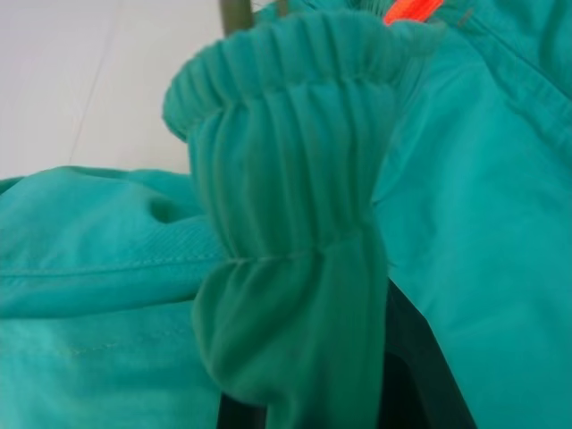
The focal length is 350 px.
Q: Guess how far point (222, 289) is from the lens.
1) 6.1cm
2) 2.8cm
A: 1
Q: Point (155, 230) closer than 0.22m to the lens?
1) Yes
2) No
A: 1
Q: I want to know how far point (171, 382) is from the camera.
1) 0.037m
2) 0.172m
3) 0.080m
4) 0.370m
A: 3
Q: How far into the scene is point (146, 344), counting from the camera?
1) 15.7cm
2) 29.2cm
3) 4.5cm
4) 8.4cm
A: 4
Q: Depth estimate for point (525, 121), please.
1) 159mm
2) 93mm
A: 1
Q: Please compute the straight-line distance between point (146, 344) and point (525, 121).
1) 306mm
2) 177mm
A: 2
